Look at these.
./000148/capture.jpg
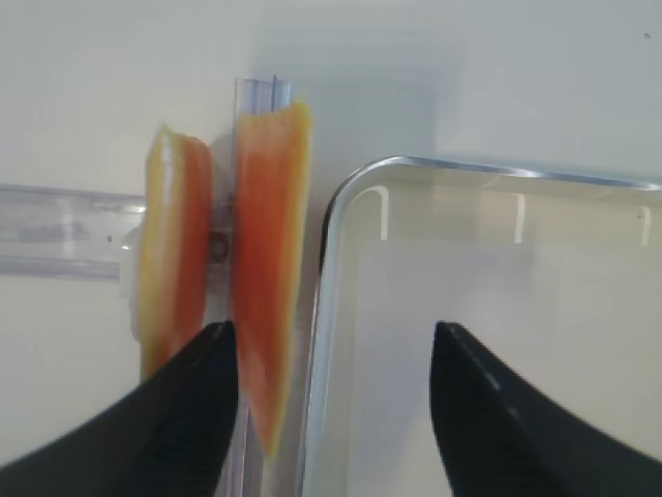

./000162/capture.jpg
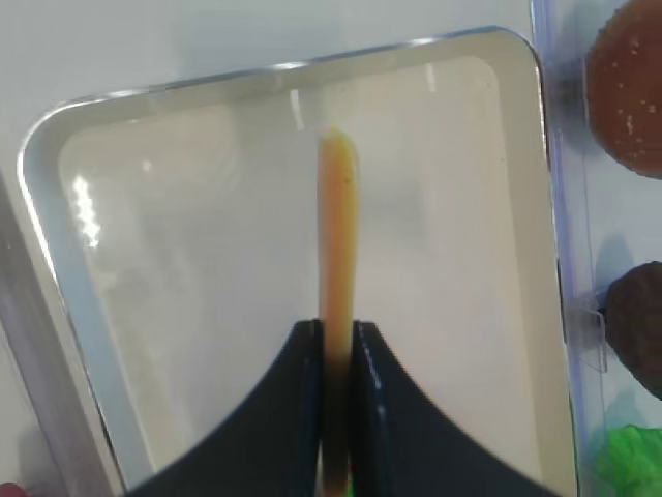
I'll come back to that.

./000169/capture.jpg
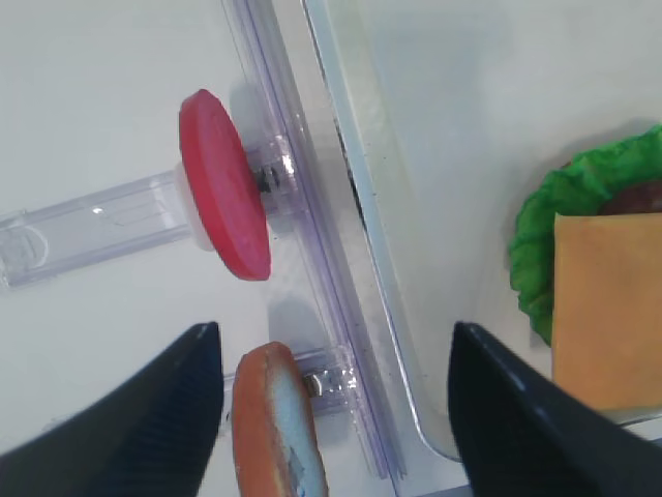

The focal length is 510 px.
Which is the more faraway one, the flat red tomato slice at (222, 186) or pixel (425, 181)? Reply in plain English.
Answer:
Of the flat red tomato slice at (222, 186) and pixel (425, 181), the more remote from the camera is pixel (425, 181).
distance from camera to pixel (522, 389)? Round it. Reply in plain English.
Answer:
The depth of pixel (522, 389) is 9 centimeters.
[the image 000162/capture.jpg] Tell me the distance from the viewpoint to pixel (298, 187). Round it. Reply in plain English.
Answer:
Relative to the camera, pixel (298, 187) sits at a depth of 26 centimeters.
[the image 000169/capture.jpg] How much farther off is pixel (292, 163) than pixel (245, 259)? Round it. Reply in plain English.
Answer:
Pixel (292, 163) sits deeper in the scene than pixel (245, 259), by 7 centimeters.
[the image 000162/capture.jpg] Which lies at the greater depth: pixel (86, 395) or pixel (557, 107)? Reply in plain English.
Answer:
Of pixel (86, 395) and pixel (557, 107), the camera is farther from pixel (557, 107).
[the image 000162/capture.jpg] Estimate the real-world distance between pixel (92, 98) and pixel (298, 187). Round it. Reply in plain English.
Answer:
The 3D distance between pixel (92, 98) and pixel (298, 187) comes to 10 centimeters.
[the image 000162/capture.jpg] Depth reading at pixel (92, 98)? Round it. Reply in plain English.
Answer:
The depth of pixel (92, 98) is 23 centimeters.
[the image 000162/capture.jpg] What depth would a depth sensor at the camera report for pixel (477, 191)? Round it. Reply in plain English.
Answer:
The estimated depth of pixel (477, 191) from the camera is 29 centimeters.
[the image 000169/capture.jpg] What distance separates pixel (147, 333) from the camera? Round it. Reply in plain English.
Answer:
Pixel (147, 333) has a depth from the camera of 27 centimeters.
